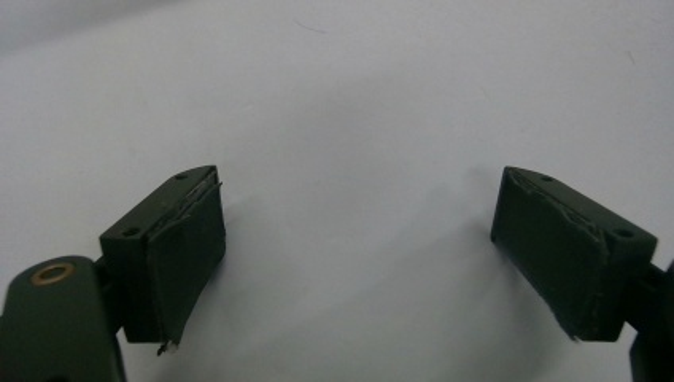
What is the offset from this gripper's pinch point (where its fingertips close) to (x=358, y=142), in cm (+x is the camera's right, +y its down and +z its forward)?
(-0.2, -2.4, 0.6)

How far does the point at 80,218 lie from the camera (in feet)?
0.349

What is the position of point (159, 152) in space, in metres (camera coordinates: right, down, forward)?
(-0.060, -0.013, 0.117)

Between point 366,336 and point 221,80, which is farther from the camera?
point 221,80

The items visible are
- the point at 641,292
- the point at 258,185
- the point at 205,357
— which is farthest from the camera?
the point at 258,185

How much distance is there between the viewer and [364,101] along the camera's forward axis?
0.418 feet

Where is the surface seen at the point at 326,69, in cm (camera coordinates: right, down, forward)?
(-0.4, -4.7, 13.4)

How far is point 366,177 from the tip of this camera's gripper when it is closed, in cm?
1.2

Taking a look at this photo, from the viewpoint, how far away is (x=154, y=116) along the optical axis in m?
0.123

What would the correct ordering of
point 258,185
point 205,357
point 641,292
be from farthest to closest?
point 258,185
point 205,357
point 641,292

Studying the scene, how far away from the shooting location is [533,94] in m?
0.130

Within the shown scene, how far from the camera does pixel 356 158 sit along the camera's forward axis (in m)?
0.117

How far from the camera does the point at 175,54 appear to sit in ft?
0.447

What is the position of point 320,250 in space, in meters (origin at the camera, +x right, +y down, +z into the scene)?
(-0.005, 0.018, 0.103)

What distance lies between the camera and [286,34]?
0.142m

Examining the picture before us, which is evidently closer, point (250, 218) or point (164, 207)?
point (164, 207)

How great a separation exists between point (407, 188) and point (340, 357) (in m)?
0.054

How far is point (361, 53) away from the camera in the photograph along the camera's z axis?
0.452 ft

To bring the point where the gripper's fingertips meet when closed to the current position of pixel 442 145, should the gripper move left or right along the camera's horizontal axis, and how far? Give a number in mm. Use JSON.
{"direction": "right", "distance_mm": 27}

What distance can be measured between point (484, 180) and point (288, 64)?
0.084 metres

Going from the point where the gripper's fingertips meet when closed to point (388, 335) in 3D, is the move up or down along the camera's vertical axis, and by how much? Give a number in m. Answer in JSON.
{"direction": "down", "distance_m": 0.031}

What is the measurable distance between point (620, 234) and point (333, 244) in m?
0.068

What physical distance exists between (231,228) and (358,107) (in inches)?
2.42

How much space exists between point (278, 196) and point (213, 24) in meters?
0.086

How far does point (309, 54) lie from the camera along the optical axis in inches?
5.39

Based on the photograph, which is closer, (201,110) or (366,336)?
(366,336)
